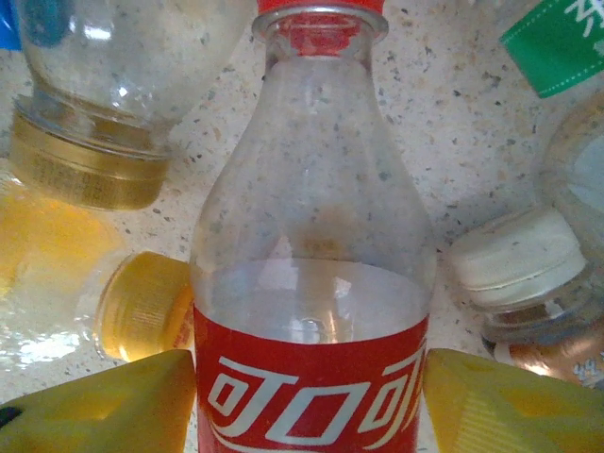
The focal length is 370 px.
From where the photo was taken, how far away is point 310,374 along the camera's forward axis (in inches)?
2.66

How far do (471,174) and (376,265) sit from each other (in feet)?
0.223

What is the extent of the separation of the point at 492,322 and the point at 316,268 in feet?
0.209

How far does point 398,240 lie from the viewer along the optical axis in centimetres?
7.6

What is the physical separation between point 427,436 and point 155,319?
0.111m

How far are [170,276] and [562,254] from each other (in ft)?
0.333

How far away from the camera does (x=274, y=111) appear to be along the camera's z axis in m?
0.080

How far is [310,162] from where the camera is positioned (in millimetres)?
75

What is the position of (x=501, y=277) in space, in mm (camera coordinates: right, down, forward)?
(53, 13, 97)

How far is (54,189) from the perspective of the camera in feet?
0.309

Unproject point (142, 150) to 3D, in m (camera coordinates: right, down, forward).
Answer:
(-0.044, -0.022, 0.099)

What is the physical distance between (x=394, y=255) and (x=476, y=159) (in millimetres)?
65

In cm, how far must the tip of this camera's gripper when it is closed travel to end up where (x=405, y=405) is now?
2.5

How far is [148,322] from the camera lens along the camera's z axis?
0.093m

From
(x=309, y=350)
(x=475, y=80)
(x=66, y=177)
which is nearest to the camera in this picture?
(x=309, y=350)

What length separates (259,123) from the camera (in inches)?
3.27

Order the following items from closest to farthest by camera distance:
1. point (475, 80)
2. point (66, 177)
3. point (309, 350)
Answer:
point (309, 350), point (66, 177), point (475, 80)

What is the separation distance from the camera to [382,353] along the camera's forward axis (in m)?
0.071

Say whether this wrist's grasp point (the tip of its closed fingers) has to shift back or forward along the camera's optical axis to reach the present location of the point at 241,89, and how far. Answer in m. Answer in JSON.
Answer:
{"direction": "forward", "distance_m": 0.031}

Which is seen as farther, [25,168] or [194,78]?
[194,78]

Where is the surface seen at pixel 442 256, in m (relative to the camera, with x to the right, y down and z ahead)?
(0.048, 0.009, 0.126)

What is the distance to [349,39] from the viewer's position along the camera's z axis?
0.080 metres

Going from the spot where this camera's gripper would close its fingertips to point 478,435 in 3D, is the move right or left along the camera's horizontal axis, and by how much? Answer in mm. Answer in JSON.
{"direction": "right", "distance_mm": 30}

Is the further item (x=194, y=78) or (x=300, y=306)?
(x=194, y=78)

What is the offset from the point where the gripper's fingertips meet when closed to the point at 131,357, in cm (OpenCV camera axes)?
(-4.6, -0.2, 0.2)

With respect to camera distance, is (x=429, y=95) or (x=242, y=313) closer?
(x=242, y=313)

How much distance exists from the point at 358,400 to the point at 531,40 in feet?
0.280
